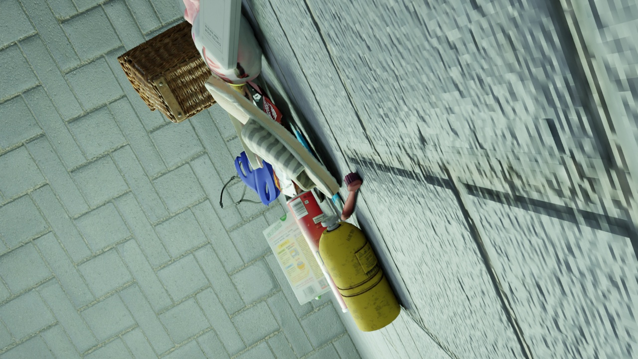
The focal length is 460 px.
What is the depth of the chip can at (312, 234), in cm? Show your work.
Edge pixels: (291, 198), (347, 311)
Actual span across the view ≈ 22.1 cm
Span in pixels = √((347 - 291)² + (311 - 198)²) = 126 px
Distance from the camera = focal length × actual span / span in pixels = 460 × 22.1 / 126 = 80.7 cm
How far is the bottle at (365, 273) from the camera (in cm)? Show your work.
Edge pixels: (328, 216), (383, 327)
Actual span across the view ≈ 17.6 cm
Span in pixels = √((383 - 328)² + (327 - 216)²) = 124 px
Distance from the camera = focal length × actual span / span in pixels = 460 × 17.6 / 124 = 65.3 cm
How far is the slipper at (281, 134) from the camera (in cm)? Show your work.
Edge pixels: (205, 85), (339, 190)
Actual span across the view ≈ 24.9 cm
Span in pixels = √((339 - 205)² + (190 - 85)²) = 170 px
Distance from the camera = focal length × actual span / span in pixels = 460 × 24.9 / 170 = 67.4 cm
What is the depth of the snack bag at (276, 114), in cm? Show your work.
Edge pixels: (260, 87), (290, 197)
Actual span across the view ≈ 20.7 cm
Span in pixels = √((290 - 260)² + (197 - 87)²) = 114 px
Distance from the camera = focal length × actual span / span in pixels = 460 × 20.7 / 114 = 83.5 cm
